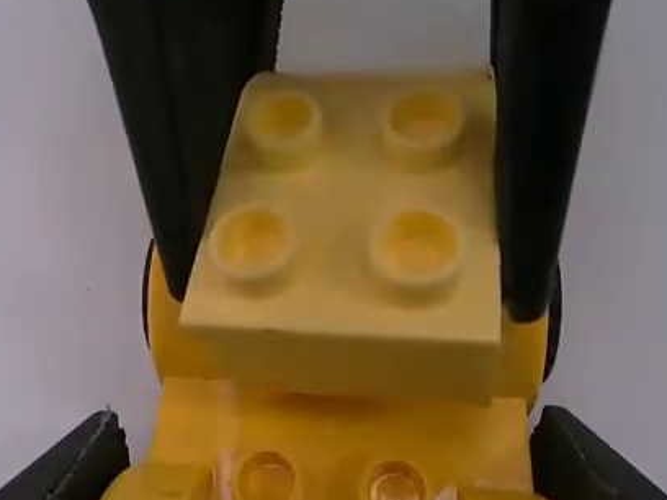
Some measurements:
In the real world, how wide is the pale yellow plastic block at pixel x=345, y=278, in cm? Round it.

approximately 3 centimeters

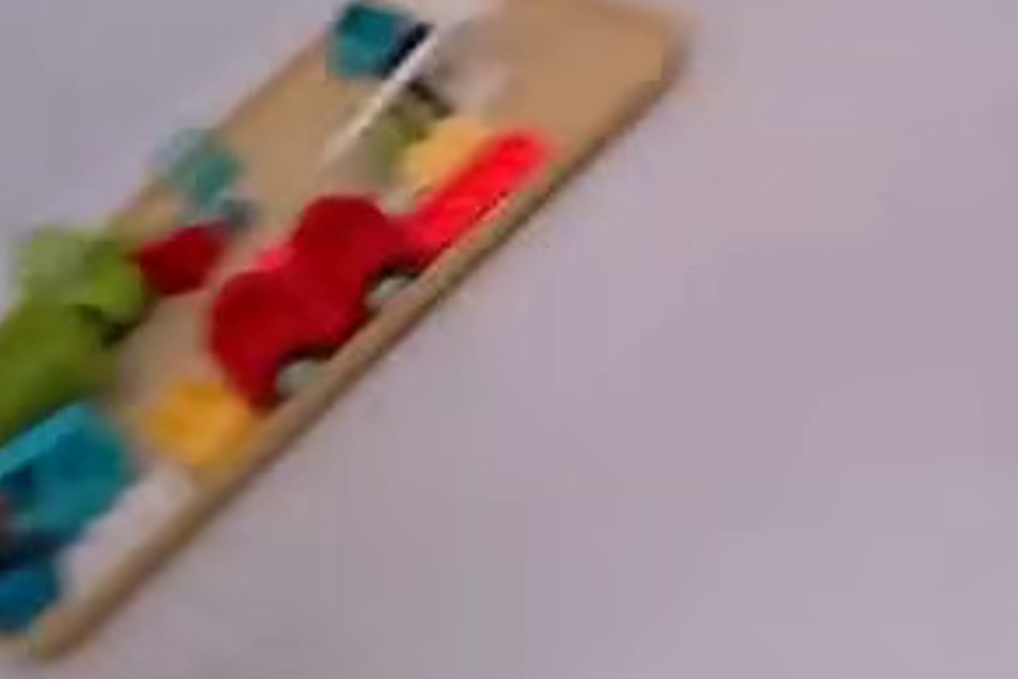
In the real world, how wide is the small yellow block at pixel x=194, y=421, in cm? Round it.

approximately 4 centimeters

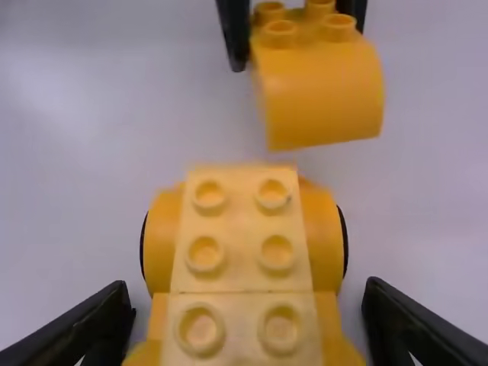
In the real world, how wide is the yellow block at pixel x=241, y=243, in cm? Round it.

approximately 3 centimeters

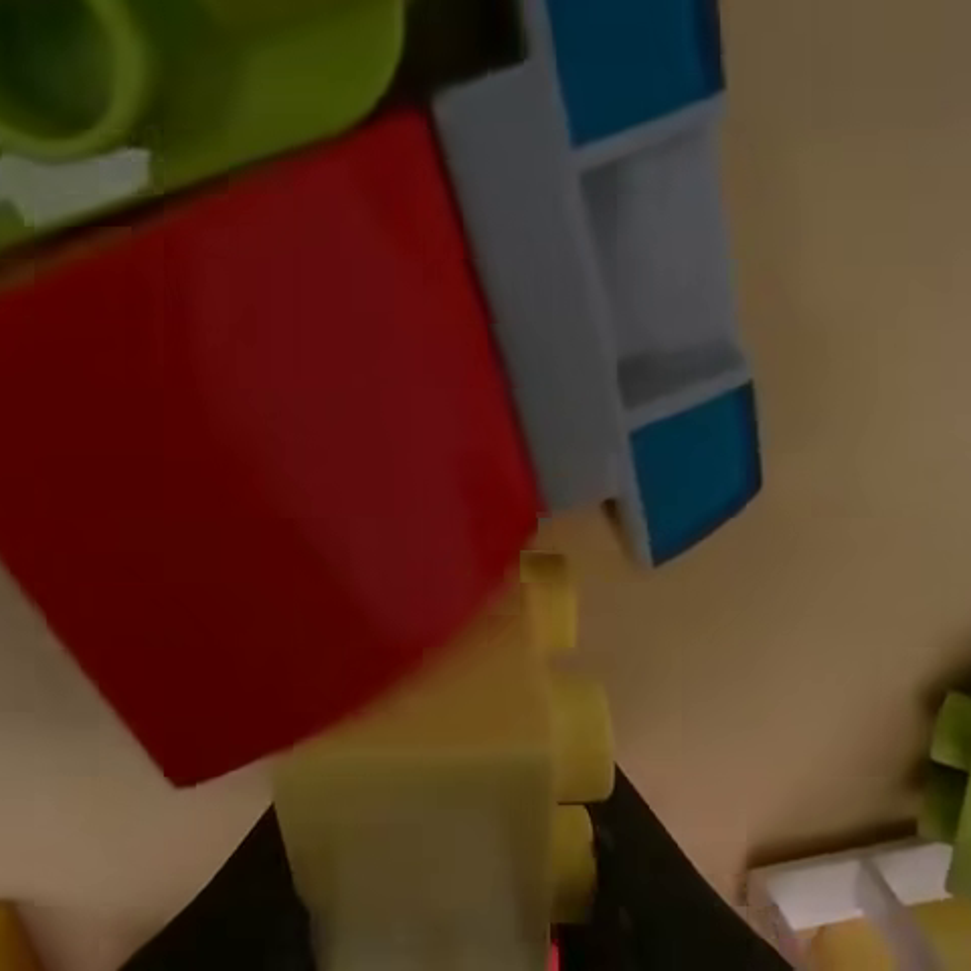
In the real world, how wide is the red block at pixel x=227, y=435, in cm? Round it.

approximately 3 centimeters

